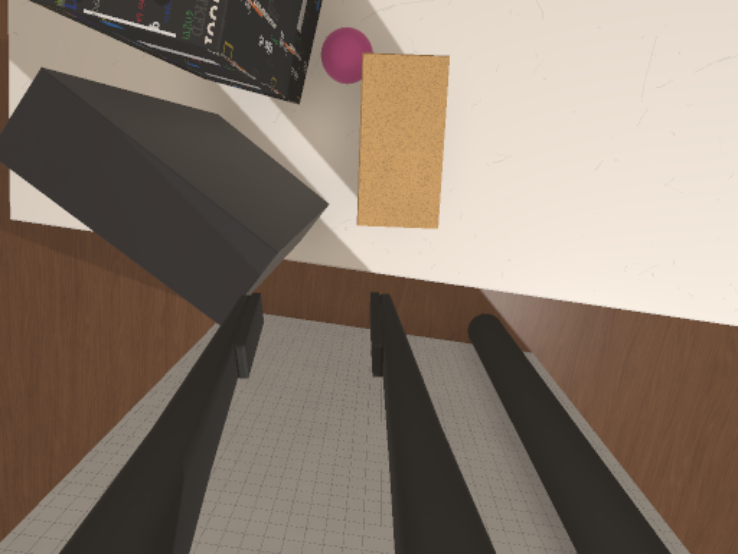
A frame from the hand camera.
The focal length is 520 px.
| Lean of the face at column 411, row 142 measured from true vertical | 90 deg |
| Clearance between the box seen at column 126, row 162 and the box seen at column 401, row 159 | 3 cm |
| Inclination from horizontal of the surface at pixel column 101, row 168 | 0 deg |
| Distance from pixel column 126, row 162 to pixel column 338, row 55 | 22 cm |
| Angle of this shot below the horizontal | 77 deg |
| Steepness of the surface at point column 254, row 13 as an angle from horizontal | 90 deg |
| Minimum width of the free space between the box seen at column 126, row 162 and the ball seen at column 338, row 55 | 8 cm |
